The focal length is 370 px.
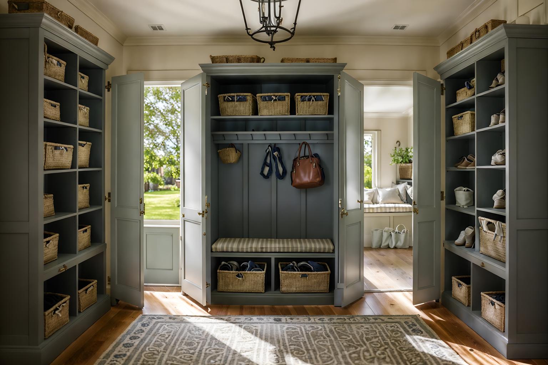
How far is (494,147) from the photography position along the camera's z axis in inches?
127

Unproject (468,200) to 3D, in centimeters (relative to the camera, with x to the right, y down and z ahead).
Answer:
(186, 17, 351)

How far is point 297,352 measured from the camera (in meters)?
2.72

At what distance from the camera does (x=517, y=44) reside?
265cm

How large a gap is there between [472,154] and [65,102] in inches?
149

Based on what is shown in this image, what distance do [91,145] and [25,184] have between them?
99 cm

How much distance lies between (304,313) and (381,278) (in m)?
1.56

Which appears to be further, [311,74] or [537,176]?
[311,74]

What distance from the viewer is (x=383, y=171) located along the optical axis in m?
7.89

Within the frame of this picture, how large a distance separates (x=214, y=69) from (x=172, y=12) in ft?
2.13

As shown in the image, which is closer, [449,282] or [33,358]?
[33,358]

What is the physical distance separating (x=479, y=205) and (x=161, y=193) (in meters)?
3.58

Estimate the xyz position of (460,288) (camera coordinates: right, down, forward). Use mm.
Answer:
(1746, 993, 3449)

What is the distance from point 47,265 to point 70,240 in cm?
39

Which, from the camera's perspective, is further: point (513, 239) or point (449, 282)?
point (449, 282)

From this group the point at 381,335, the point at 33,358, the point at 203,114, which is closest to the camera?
the point at 33,358

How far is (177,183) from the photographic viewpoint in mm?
4742

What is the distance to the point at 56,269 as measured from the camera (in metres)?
2.76

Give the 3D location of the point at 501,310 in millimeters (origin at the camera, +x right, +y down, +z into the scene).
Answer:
(1729, 977, 2793)

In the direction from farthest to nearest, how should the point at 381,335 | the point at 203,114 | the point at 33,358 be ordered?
the point at 203,114 → the point at 381,335 → the point at 33,358

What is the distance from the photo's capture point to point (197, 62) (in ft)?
13.6

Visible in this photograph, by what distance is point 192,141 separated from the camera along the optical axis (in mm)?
3730

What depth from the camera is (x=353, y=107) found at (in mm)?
3740
